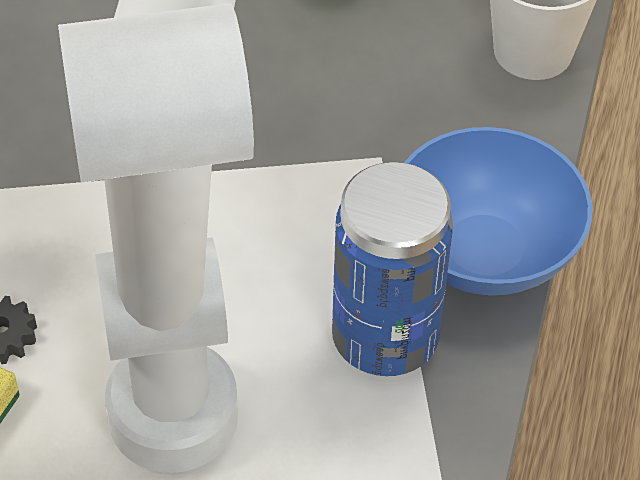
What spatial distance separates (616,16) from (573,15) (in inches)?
54.48

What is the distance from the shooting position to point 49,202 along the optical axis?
1.17 m

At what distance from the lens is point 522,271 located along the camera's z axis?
1.14 metres

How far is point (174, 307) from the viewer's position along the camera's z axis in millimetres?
895

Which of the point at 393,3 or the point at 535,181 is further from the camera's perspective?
the point at 393,3

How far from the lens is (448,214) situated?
996 mm

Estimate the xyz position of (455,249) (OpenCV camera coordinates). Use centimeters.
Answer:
(9.2, 0.6, 115.0)

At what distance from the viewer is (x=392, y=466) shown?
1.05m

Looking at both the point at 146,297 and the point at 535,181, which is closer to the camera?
the point at 146,297

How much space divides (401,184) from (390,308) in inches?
3.01

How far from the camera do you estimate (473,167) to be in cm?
116.9

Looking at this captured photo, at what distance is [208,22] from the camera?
64.1cm

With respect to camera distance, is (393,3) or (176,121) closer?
(176,121)

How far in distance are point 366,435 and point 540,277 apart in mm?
150

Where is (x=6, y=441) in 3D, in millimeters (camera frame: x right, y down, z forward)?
(-195, 125, 1057)

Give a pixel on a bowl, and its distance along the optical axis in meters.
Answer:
(507, 207), 1.170 meters

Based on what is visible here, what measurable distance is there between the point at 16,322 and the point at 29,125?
0.18m

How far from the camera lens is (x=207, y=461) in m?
1.04
